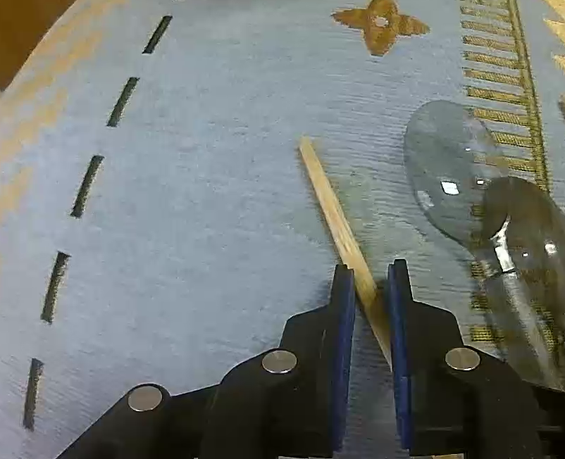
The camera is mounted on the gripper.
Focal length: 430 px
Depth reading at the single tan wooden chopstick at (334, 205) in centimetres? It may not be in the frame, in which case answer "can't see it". 14.2 cm
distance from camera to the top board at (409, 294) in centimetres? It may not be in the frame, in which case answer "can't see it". can't see it
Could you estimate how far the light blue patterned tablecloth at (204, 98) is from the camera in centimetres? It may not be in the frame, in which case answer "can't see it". 16.8 cm
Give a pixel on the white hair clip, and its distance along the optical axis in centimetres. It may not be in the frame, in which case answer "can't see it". can't see it
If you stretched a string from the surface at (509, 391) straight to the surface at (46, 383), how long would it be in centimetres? 14.3 cm
